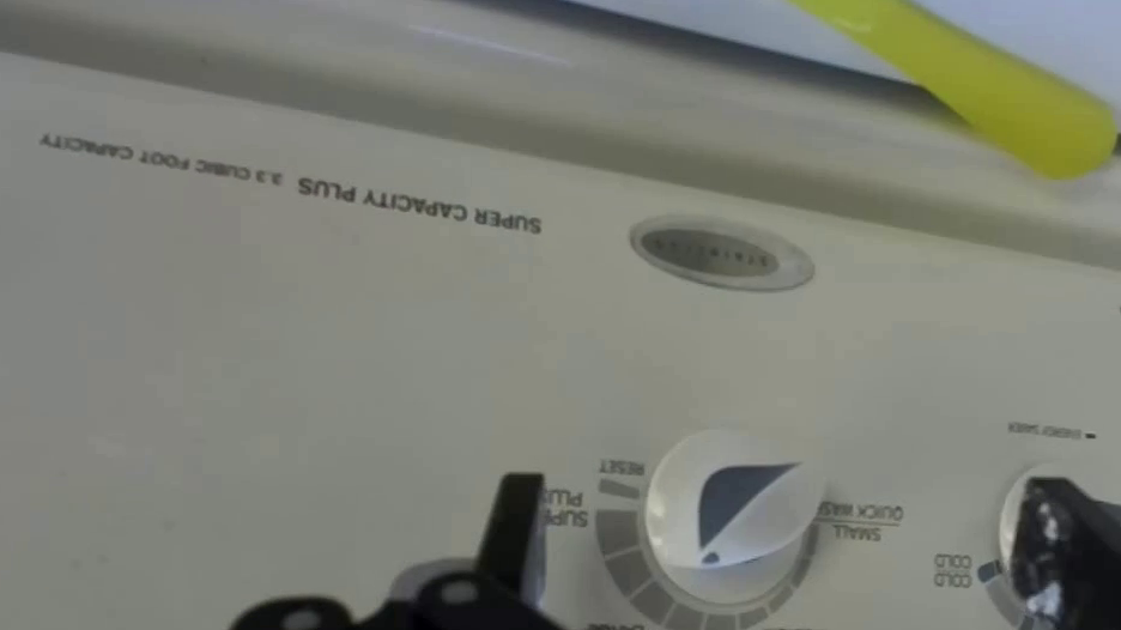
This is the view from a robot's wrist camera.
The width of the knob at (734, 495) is 3.9 centimetres.
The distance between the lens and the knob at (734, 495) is 18.5 centimetres.
